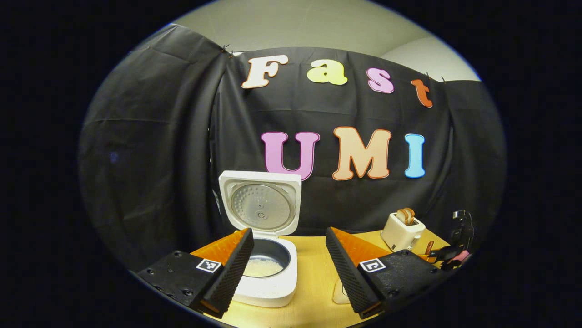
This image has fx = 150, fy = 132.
distance from camera to the surface at (222,142)? 69.6 cm
How much distance separates the camera from the surface at (289,262)? 31.0 cm
Checking: how far is the surface at (196,183) from the surface at (214,158)? 18.3 cm
Estimate the real-world distance between the surface at (289,262) and the surface at (283,270). 3.4 cm
Kindly provide the distance between the surface at (222,142) and the surface at (188,166). 22.9 cm
Along the viewing direction, how far away is the surface at (186,92)? 46.7 cm
Quick one: depth of the surface at (214,158)? 70.3 cm
